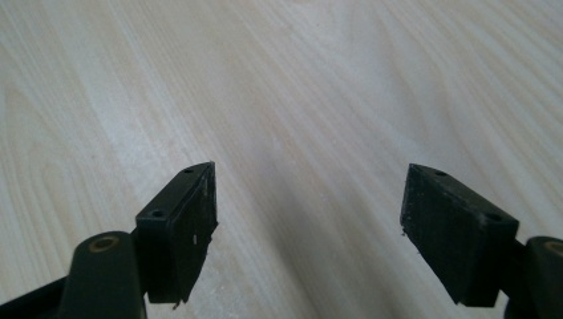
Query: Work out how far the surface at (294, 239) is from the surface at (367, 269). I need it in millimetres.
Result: 35 millimetres
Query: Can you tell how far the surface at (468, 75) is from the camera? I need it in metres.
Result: 0.140 metres
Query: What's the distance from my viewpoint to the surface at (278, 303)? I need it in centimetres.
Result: 12.9 centimetres
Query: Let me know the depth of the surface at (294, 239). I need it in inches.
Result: 5.2 inches
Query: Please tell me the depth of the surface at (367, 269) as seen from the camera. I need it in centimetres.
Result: 12.9 centimetres
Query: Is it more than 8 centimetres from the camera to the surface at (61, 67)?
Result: Yes
